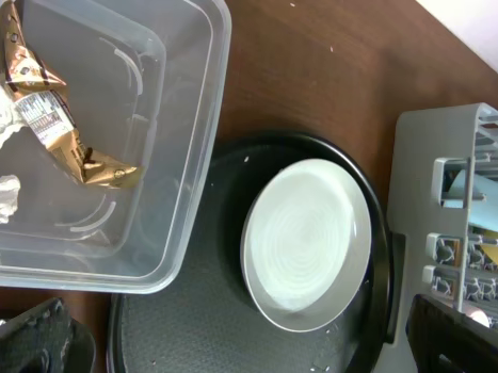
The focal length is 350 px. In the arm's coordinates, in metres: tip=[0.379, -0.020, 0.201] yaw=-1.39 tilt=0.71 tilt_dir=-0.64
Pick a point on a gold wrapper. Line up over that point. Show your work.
Gold wrapper: pixel (35, 85)
Spot straight below the gripper: (98, 235)
Offset right in the image ≈ -0.046 m
Offset up in the image ≈ 0.101 m
Image right, in the arm's axes = (cos(yaw), sin(yaw)) = (cos(-1.39), sin(-1.39)) = (0.180, -0.984)
Image up, in the arm's axes = (-sin(yaw), cos(yaw)) = (0.984, 0.180)
Move = offset right * image right + offset up * image up = -0.046 * (0.180, -0.984) + 0.101 * (0.984, 0.180) = (0.091, 0.063) m
Target = tip + move = (0.379, -0.020) + (0.091, 0.063) = (0.470, 0.043) m
Length of the move = sqrt(0.091^2 + 0.063^2) = 0.111 m
Lined up to begin with (within 0.02 m)? 0.111 >= 0.02, so no
